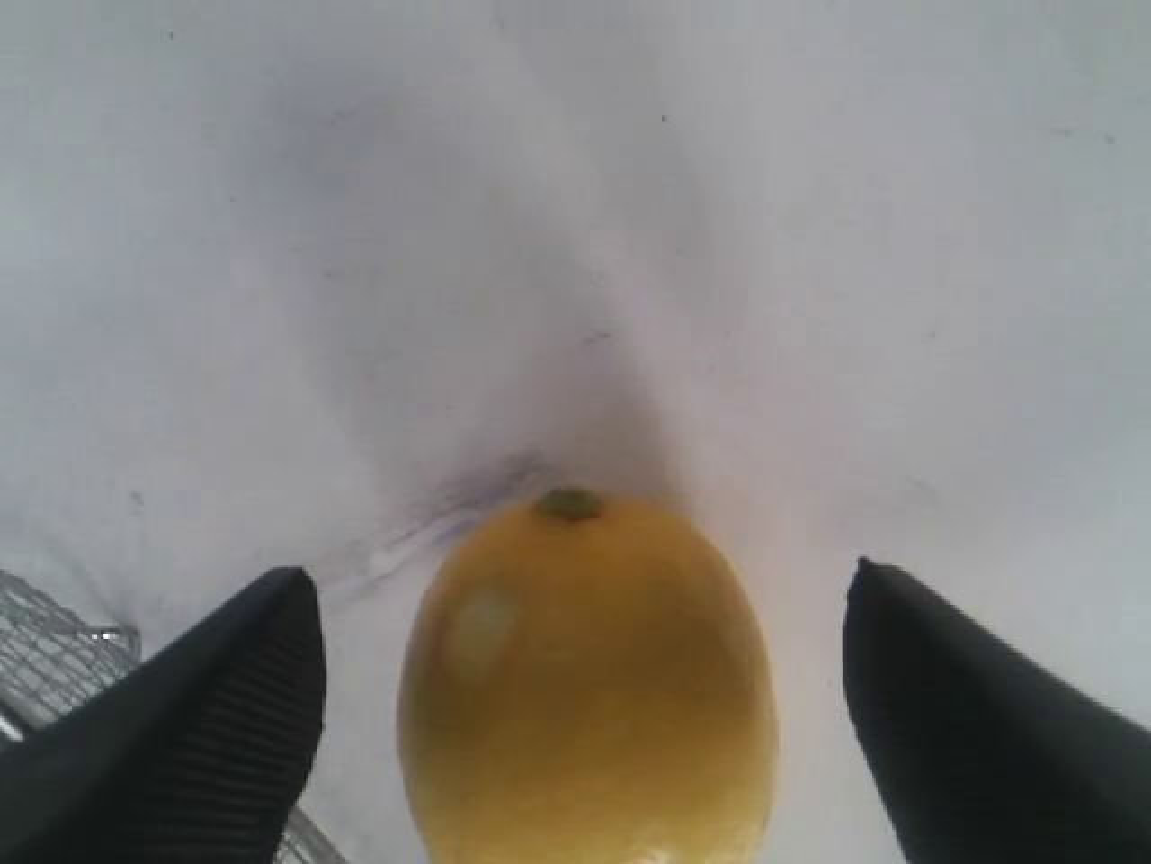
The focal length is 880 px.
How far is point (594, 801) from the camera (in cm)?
10.5
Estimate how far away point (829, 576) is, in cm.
14.8
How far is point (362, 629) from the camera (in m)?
0.180
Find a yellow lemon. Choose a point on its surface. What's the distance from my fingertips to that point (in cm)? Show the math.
Where the fingertips would meet: pixel (584, 628), depth ≈ 12.0 cm
Yellow lemon: pixel (587, 684), depth ≈ 10.7 cm
Ahead = object depth − fingertip depth = 10.7 − 12.0 = -1.3 cm
Right of the fingertips ≈ 0.0 cm
Down from the fingertips ≈ 0.3 cm
Total distance = √(ahead² + right² + down²) = √((-1.3)² + 0.0² + 0.3²) = 1.3 cm
